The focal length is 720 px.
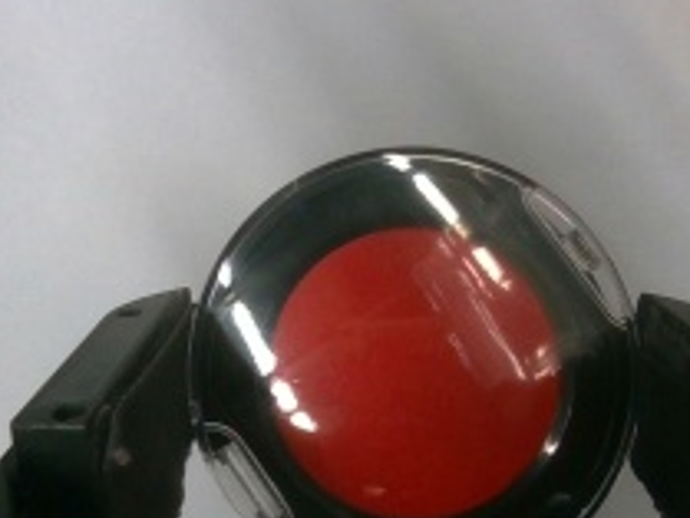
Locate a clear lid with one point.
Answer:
[417,374]

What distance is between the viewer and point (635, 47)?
184 millimetres

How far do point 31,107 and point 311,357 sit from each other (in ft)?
0.413

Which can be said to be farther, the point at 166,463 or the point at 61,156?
the point at 61,156

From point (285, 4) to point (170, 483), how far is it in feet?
0.441

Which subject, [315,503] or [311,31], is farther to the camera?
[311,31]

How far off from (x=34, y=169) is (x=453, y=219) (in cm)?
12.3

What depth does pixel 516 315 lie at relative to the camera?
0.083 m

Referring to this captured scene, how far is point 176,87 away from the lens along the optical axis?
17.7cm

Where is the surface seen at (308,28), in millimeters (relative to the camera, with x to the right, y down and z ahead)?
(-9, -57, 182)

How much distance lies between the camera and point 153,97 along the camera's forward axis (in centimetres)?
17.6

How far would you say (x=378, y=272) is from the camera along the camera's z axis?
84mm

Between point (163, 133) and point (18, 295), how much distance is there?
51 millimetres

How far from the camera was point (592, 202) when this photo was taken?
17.6 cm

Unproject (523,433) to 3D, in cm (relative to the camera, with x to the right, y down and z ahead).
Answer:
(2.0, 2.0, 8.1)

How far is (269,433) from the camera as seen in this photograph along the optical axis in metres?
0.081

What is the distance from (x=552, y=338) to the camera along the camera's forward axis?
83 millimetres
